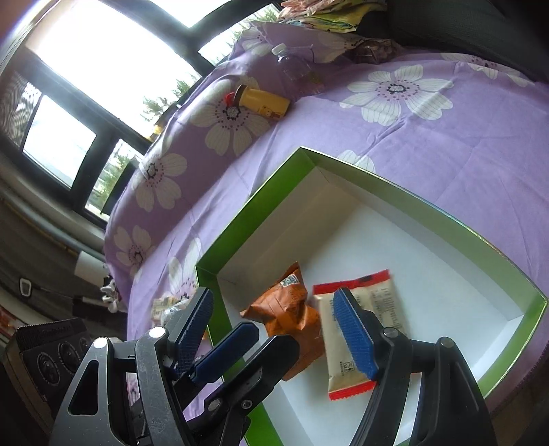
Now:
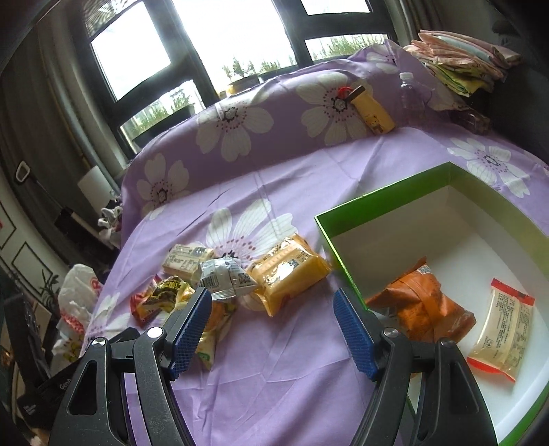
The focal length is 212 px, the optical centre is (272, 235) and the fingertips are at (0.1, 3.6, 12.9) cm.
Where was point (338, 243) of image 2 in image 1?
[229, 270]
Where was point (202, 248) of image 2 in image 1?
[167, 298]
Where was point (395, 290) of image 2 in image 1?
[256, 306]
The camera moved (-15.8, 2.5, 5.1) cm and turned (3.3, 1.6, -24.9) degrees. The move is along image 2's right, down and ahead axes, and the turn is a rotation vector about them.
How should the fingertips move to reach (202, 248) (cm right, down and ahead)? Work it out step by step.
In image 1: (167, 298)
Lens distortion: too large to triangulate
Depth by eye ≈ 32.7 cm
Right of the camera ≈ -11.3 cm
Down from the camera ≈ 2.2 cm
From the fingertips = (right, down, depth) - fingertips = (-11.3, 2.2, 32.7) - (0.1, 3.6, 12.9) = (-11.4, -1.4, 19.8) cm
Between the fingers? no
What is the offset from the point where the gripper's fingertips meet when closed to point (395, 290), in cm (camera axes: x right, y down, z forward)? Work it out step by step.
In image 1: (256, 306)
Lens distortion: too large to triangulate
Depth by eye ≈ 14.0 cm
Right of the camera ≈ 9.4 cm
Down from the camera ≈ 4.3 cm
From the fingertips = (right, down, depth) - fingertips = (9.4, 4.3, 14.0) - (0.1, 3.6, 12.9) = (9.3, 0.7, 1.1) cm
Between the fingers? no
